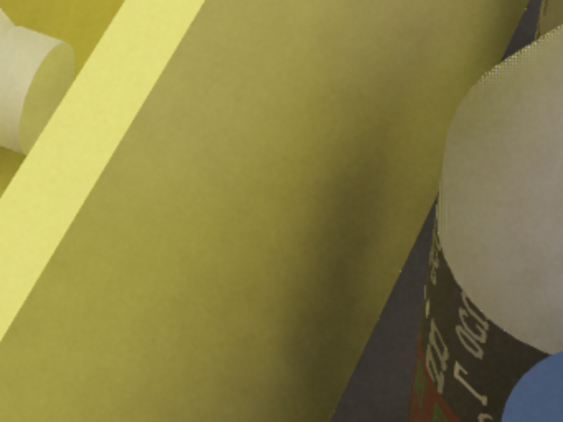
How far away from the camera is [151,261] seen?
0.262 meters

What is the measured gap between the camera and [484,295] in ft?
1.142

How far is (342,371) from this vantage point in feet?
1.474

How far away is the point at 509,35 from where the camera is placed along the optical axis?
51.8 centimetres

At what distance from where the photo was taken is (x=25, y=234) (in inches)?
8.79

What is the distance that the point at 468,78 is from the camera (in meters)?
0.475
